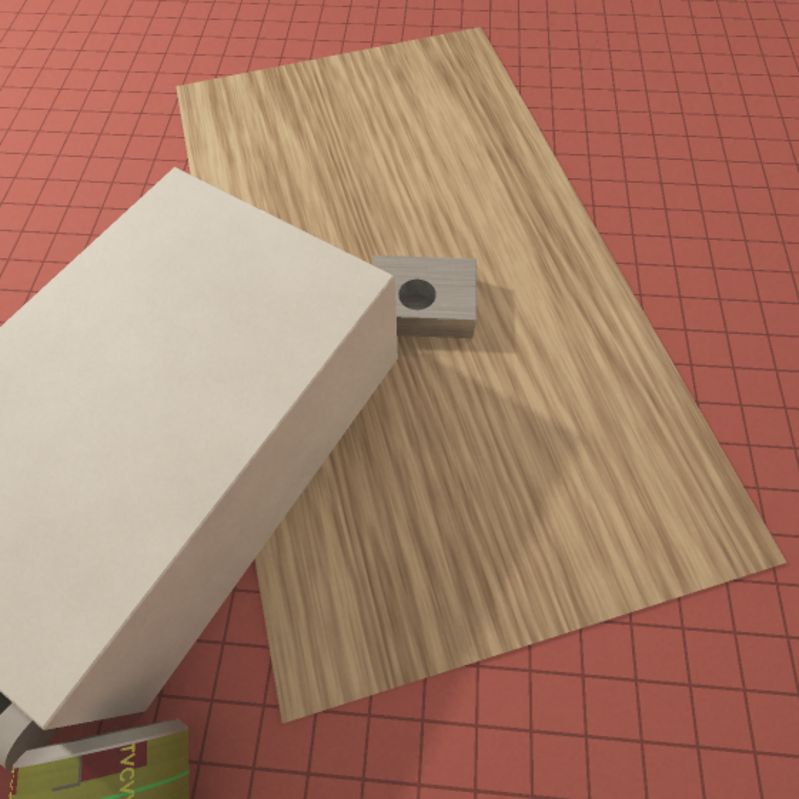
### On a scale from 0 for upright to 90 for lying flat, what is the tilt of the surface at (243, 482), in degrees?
1

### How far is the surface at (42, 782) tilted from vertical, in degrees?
77

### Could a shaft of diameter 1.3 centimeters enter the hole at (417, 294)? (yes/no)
yes

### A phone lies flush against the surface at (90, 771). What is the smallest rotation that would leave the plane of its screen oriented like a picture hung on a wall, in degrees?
72

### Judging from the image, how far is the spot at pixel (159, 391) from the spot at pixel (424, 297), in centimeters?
18.2

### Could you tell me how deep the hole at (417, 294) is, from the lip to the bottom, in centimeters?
1.6

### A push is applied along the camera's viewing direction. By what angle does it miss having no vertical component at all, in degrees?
65

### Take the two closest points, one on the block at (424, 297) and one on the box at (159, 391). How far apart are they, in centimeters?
0.6

